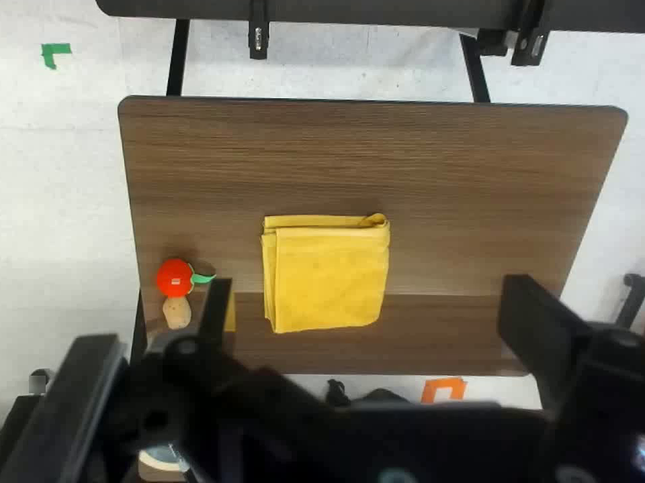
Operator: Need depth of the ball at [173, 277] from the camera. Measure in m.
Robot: 0.668 m
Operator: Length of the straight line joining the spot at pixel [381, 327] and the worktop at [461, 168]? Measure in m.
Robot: 0.273 m
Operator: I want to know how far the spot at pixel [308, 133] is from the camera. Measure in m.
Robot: 0.617 m
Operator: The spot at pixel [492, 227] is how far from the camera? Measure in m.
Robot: 0.702 m
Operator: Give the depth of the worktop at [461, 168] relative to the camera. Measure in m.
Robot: 0.655 m
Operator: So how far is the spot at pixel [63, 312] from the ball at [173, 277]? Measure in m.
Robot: 1.151 m
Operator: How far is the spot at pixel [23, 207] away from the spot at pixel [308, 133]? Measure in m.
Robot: 1.163 m
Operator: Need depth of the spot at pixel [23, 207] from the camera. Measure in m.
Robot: 1.395 m
